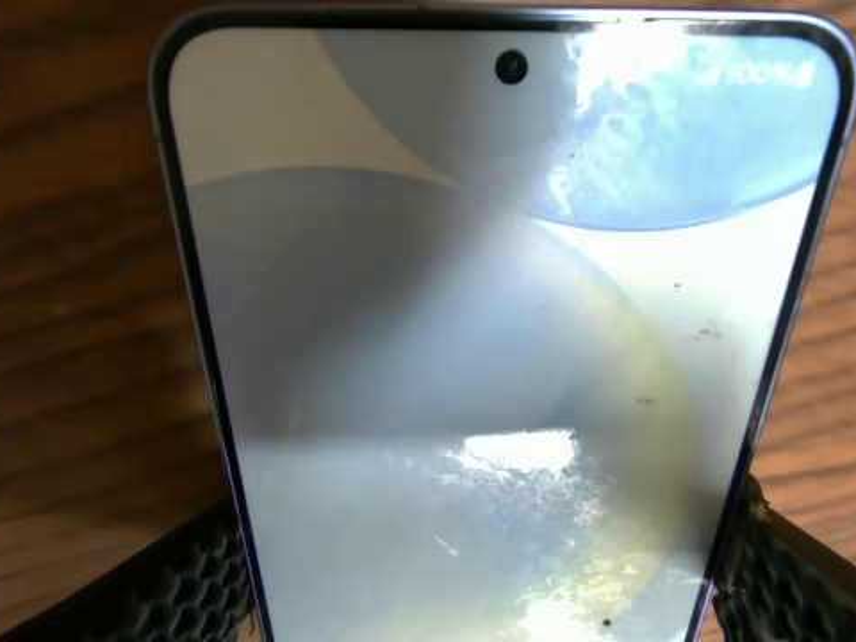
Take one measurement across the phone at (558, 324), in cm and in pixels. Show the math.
Real span ≈ 7.4 cm
Opposite edges: (197, 324), (790, 324)
Span in the image = 790 - 197 = 593 px
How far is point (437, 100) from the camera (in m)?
0.060
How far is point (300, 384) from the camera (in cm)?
7.5
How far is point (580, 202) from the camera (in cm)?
6.6
